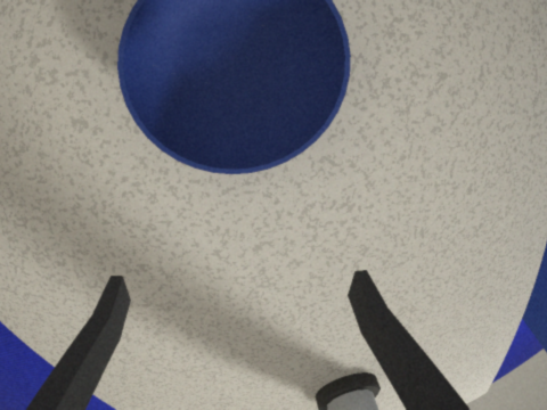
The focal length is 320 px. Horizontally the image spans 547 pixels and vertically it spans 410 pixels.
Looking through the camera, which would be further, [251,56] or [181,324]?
[181,324]

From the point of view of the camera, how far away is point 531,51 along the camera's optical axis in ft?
0.621

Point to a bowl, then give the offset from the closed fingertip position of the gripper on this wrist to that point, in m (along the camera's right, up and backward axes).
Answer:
[234,79], offset (-0.007, 0.108, -0.035)

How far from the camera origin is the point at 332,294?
28.1 cm

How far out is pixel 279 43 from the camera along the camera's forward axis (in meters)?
0.166

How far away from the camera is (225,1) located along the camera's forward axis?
5.81 inches

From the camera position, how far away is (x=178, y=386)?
0.334 meters

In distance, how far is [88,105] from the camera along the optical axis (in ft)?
0.547

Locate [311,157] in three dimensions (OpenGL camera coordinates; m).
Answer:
(0.025, 0.031, -0.210)

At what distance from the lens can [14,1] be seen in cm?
12.1

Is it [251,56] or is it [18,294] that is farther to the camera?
[18,294]

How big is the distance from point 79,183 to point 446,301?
377mm

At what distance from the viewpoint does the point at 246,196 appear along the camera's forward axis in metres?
0.217

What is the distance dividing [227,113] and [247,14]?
0.059 metres

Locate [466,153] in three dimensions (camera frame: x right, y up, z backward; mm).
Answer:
(157, 41, -228)

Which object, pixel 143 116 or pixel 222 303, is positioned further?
pixel 222 303

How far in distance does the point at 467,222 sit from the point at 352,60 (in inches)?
7.47

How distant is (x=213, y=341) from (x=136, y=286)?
9.9 cm
